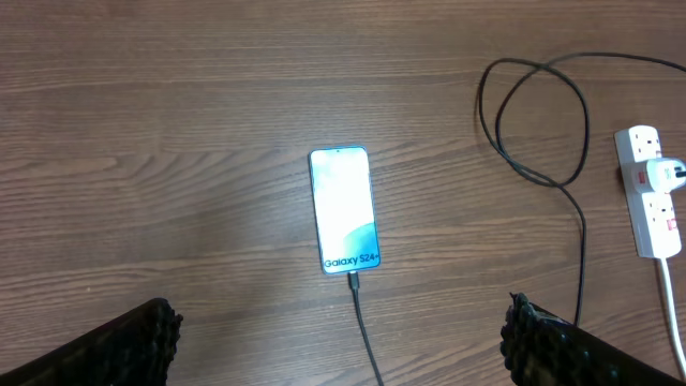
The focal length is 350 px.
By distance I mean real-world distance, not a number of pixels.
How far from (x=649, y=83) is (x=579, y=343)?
74.3cm

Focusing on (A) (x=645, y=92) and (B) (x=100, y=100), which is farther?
(A) (x=645, y=92)

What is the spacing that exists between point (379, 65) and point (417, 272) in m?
0.288

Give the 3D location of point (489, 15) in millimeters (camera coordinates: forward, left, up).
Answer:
(534, -224, 276)

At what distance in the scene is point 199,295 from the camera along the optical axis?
1.322 ft

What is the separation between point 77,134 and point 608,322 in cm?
76.2

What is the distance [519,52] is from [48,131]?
25.25 inches

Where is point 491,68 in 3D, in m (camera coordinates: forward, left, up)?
(0.525, -0.223, 0.190)

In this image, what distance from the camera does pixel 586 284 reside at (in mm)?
522

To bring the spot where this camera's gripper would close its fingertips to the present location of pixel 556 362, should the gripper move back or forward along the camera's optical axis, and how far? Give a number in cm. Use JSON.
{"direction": "back", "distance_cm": 2.0}

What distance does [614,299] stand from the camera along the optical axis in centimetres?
53.0

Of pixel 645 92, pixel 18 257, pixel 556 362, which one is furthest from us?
pixel 645 92

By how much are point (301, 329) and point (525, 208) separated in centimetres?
36.1

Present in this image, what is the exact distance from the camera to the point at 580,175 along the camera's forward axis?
54.0 centimetres

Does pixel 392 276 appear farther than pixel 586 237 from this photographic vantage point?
No

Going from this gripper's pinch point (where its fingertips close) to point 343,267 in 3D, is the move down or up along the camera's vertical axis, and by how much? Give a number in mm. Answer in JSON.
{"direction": "down", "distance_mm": 58}

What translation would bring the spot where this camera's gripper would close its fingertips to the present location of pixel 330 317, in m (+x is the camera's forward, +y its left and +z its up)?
(0.338, 0.016, -0.121)

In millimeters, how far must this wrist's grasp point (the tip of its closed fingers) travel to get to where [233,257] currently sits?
348

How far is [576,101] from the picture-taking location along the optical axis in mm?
554

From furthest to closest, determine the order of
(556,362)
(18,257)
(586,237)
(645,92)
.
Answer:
(645,92), (586,237), (18,257), (556,362)

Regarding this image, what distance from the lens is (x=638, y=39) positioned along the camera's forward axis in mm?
598

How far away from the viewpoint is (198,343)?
0.398 meters

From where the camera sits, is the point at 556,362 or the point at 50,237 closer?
the point at 556,362

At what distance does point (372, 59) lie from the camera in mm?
483

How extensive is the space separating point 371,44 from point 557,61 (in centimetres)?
31.3

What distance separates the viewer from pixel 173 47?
426mm

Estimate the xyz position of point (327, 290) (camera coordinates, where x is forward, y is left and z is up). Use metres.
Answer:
(0.436, 0.021, -0.120)
